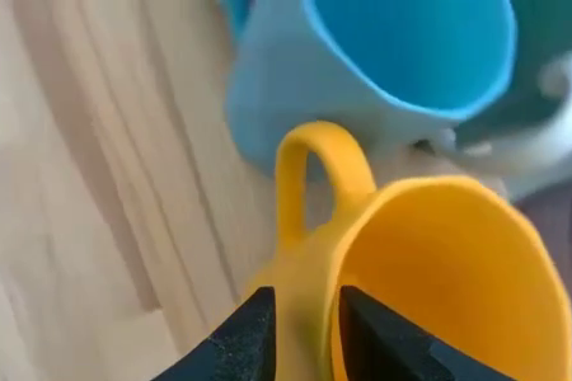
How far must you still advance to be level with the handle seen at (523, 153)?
6.6 centimeters
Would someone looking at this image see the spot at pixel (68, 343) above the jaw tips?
no
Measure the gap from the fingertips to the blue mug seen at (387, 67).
12.1 centimeters
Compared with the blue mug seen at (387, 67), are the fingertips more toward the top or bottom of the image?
bottom
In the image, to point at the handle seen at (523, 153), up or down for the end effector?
up
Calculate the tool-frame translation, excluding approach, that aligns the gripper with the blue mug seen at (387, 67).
4.0 centimeters right, 6.0 centimeters up
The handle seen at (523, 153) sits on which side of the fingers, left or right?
right
